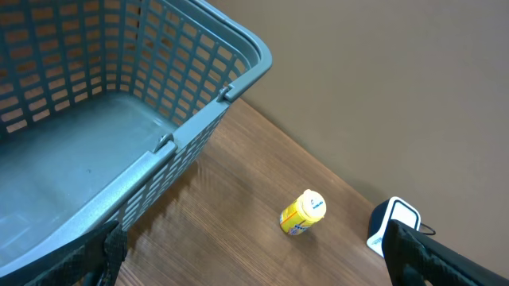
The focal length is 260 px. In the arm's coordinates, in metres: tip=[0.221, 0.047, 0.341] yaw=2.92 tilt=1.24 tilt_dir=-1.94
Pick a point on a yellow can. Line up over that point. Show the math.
Yellow can: at (303, 214)
Going straight down, the gripper lands: below the image
Error right in the image ≈ 0.222 m
Error up in the image ≈ 0.192 m
Image right, in the arm's axes = (cos(yaw), sin(yaw)) = (cos(2.92), sin(2.92)) = (-0.976, 0.220)
Image up, in the arm's axes = (-sin(yaw), cos(yaw)) = (-0.220, -0.976)
Move = error right · image right + error up · image up = 0.222 · (-0.976, 0.220) + 0.192 · (-0.220, -0.976) = (-0.259, -0.139) m
New position = tip + move = (0.221, 0.047) + (-0.259, -0.139) = (-0.038, -0.092) m
Distance to move = √((-0.259)² + (-0.139)²) = 0.294 m
Already lined up (within 0.02 m)? 0.294 ≥ 0.02, so no
